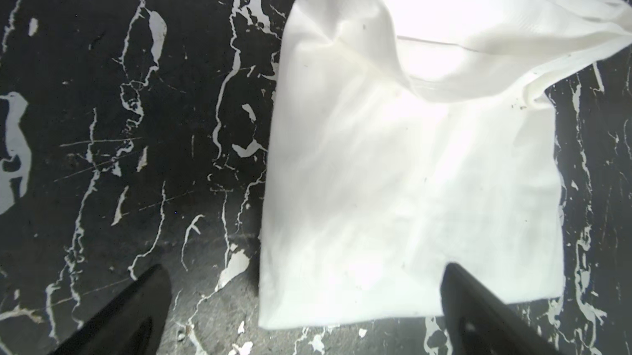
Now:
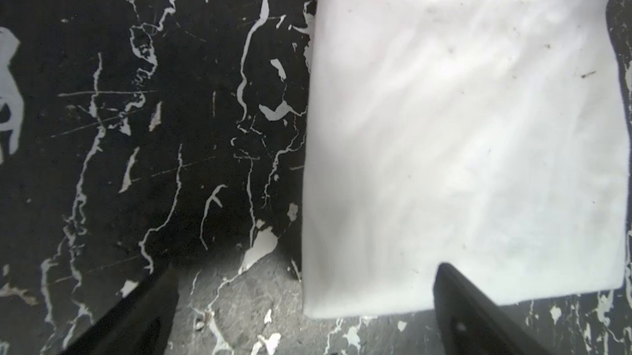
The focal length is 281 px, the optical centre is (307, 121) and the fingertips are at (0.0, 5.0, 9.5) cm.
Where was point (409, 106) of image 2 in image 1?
[357, 143]
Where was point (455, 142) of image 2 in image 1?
[397, 173]
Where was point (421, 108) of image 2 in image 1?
[368, 145]
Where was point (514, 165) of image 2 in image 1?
[452, 191]
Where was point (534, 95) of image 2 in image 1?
[470, 128]
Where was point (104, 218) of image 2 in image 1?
[98, 247]
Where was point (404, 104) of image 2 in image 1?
[352, 142]
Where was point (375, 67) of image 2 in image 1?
[327, 112]
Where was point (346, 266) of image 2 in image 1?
[296, 285]
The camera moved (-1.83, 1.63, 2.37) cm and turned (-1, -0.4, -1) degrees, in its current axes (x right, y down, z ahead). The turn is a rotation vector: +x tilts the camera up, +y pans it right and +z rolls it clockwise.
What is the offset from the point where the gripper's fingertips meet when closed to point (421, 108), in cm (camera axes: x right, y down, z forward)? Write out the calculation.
In image 1: (368, 145)
Lens distortion: small
With the camera's turn undone = (368, 145) rotated by (1, 0.4, 1) degrees = (370, 141)
Shift in x = 370 − 421 = -51 px
Pixels from centre = 370 − 307 = 63 px
Depth = (focal length × move right − pixels from centre × move ahead) ÷ shift = (281 × (-1.83) − 63 × 2.37) ÷ (-51) = (-514.23 − 149.31) ÷ (-51) = -663.54 ÷ (-51) = 13.0 cm
Right of the camera = (x − centre x) × depth ÷ focal length = (421 − 307) × 13.0 ÷ 281 = 5.3 cm
Down from the camera = (y − centre y) × depth ÷ focal length = (108 − 121) × 13.0 ÷ 281 = -0.6 cm
From the fingertips = (right, down, depth) − fingertips = (5.3, -0.6, 13.0) − (0.0, 5.0, 9.5) = (5.3, -5.6, 3.5) cm
Would the fingertips close on that exact spot? no
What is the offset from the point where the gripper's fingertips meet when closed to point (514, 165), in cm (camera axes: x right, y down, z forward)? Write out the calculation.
In image 1: (452, 191)
Lens distortion: small
With the camera's turn undone = (452, 191) rotated by (1, 0.4, 1) degrees = (453, 189)
Shift in x = 453 − 514 = -61 px
Pixels from centre = 453 − 307 = 146 px
Depth = (focal length × move right − pixels from centre × move ahead) ÷ shift = (281 × (-1.83) − 146 × 2.37) ÷ (-61) = (-514.23 − 346.02) ÷ (-61) = -860.25 ÷ (-61) = 14.1 cm
Right of the camera ≈ 10.5 cm
Down from the camera ≈ 2.1 cm
From the fingertips = (right, down, depth) − fingertips = (10.5, 2.1, 14.1) − (0.0, 5.0, 9.5) = (10.5, -2.9, 4.6) cm
Would the fingertips close on that exact spot? no
